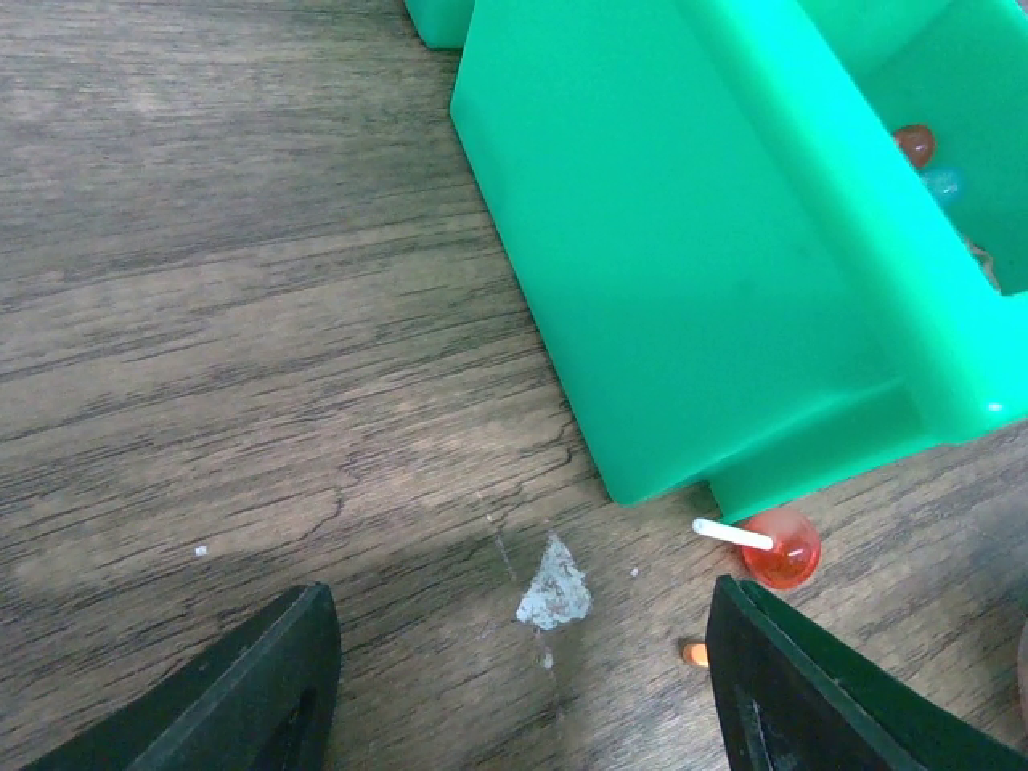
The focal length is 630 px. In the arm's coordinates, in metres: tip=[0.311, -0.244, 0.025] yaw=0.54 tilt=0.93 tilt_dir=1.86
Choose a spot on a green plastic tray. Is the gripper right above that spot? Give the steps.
Green plastic tray: pixel (768, 320)
Where the gripper would land: (497, 629)
Error right in the image: about 0.016 m
Error up in the image: about 0.030 m
Image right, in the arm's axes = (cos(yaw), sin(yaw)) = (cos(0.54), sin(0.54)) = (0.858, 0.514)
Image up, in the arm's axes = (-sin(yaw), cos(yaw)) = (-0.514, 0.858)
Move = error right * image right + error up * image up = 0.016 * (0.858, 0.514) + 0.030 * (-0.514, 0.858) = (-0.002, 0.034) m
Goal = tip + move = (0.311, -0.244) + (-0.002, 0.034) = (0.309, -0.210) m
Distance to move = sqrt((-0.002)^2 + 0.034^2) = 0.034 m
Lined up (within 0.02 m)? 0.034 >= 0.02, so no
